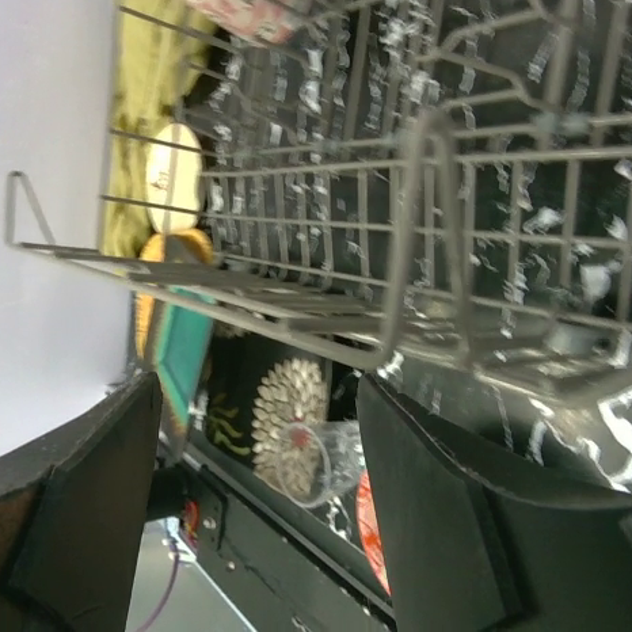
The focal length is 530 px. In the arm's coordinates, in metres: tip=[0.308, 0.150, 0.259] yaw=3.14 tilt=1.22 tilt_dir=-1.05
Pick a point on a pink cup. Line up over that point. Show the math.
Pink cup: at (236, 4)
Spot straight below the gripper: (614, 364)
Offset right in the image ≈ -0.211 m
Offset up in the image ≈ 0.288 m
Image right, in the arm's axes = (cos(yaw), sin(yaw)) = (cos(3.14), sin(3.14)) = (-1.000, 0.002)
Image up, in the arm's axes = (-sin(yaw), cos(yaw)) = (-0.002, -1.000)
Move = offset right × image right + offset up × image up = -0.211 × (-1.000, 0.002) + 0.288 × (-0.002, -1.000) = (0.210, -0.288) m
Goal = tip + move = (0.308, 0.150) + (0.210, -0.288) = (0.518, -0.138) m
Length of the move = √(0.210² + (-0.288)²) = 0.356 m
Lined up to begin with (within 0.02 m)? 0.356 ≥ 0.02, so no
